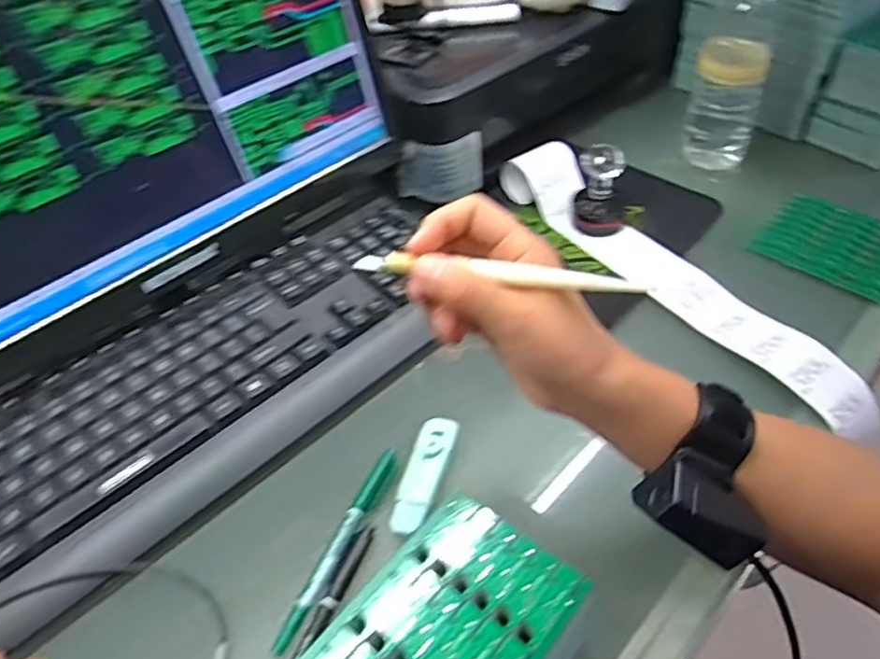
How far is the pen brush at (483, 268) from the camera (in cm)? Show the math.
Edges: (359, 259), (644, 286)
Actual size parallel to the image plane ≈ 14.2 cm
Apparent size = √((644 - 359)² + (286 - 259)²) = 286 px
Focal length ≈ 660 px
Distance = focal length · actual size / apparent size = 660 · 14.2 / 286 = 32.8 cm
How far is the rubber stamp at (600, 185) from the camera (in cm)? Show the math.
Edges: (601, 143), (598, 237)
Actual size parallel to the image plane ≈ 8.5 cm
Apparent size = √((601 - 598)² + (237 - 143)²) = 94 px
Distance = focal length · actual size / apparent size = 660 · 8.5 / 94 = 59.7 cm
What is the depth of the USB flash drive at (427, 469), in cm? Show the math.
Edges: (444, 418), (400, 535)
Actual size parallel to the image plane ≈ 8.2 cm
Apparent size = √((444 - 400)² + (535 - 418)²) = 125 px
Distance = focal length · actual size / apparent size = 660 · 8.2 / 125 = 43.3 cm
